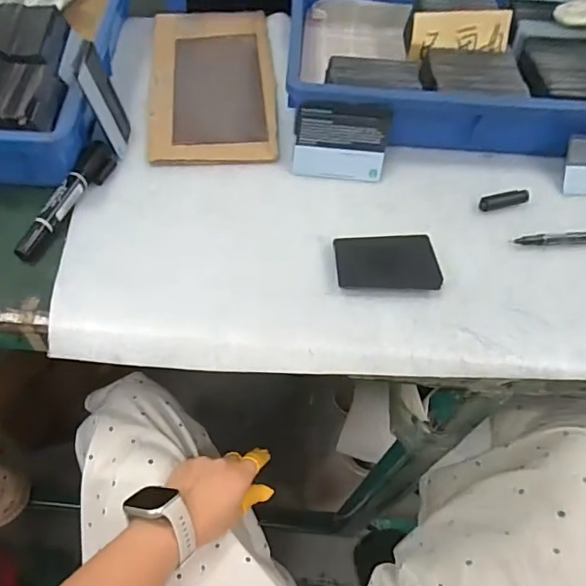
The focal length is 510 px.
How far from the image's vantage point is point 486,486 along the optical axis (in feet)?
1.517

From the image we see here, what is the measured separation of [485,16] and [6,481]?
2.957ft

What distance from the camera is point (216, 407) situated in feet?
3.659

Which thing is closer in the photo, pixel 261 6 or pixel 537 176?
pixel 537 176

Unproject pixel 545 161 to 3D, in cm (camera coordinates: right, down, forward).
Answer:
(23.5, -11.8, 56.2)

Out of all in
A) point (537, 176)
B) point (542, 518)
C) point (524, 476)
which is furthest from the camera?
point (537, 176)

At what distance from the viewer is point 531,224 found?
1.688 feet

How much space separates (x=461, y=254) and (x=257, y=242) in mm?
178

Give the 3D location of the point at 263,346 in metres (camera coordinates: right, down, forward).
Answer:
(-0.025, 0.045, 0.413)

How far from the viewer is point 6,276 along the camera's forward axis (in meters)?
0.416

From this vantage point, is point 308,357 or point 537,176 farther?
point 537,176

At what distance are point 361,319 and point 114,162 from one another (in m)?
0.281

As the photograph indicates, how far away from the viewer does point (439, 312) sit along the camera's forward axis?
450mm

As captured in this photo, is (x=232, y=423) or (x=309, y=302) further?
(x=232, y=423)

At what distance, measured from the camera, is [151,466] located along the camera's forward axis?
46.1 cm

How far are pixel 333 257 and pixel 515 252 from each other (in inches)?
6.29

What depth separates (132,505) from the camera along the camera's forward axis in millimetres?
384

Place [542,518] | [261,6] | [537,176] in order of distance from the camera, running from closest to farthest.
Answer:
[542,518] → [537,176] → [261,6]

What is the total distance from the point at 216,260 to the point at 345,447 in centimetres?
48.2

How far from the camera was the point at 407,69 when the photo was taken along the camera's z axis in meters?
0.557

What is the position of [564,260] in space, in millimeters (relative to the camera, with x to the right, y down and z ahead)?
(231, -21, 499)

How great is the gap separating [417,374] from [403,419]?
0.169 meters

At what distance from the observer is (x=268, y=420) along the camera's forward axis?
115.0 centimetres
